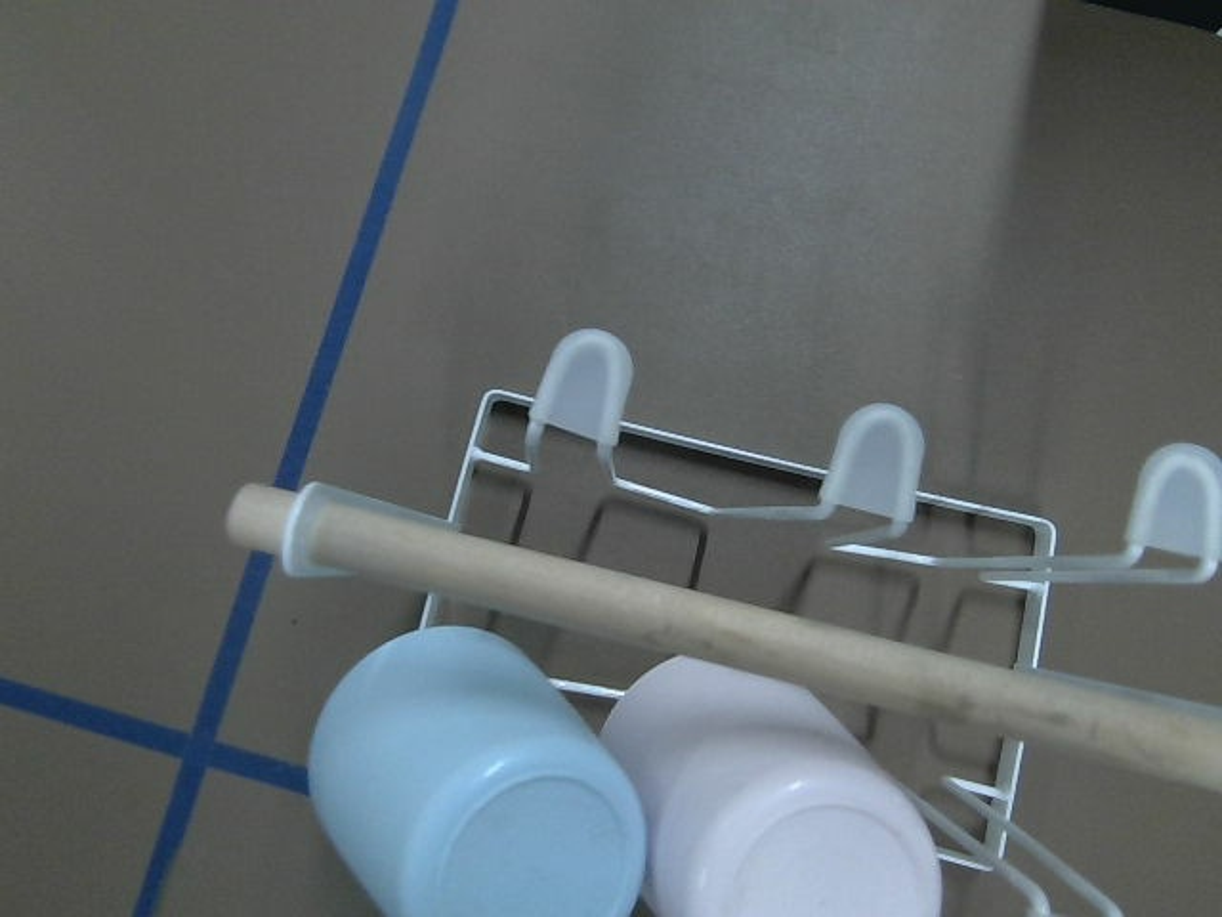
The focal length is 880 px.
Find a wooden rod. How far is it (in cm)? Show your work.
Pixel: (1148, 736)
Endpoints: (764, 673), (779, 613)
Size in the image = sqrt((779 - 764)^2 + (673 - 613)^2) = 62 px
True size ≈ 1.2 cm
Depth = focal length * true size / size in the image = 880 * 1.2 / 62 = 17.0 cm
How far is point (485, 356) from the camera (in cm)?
36.5
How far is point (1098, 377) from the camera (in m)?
0.36
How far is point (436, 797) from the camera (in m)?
0.18
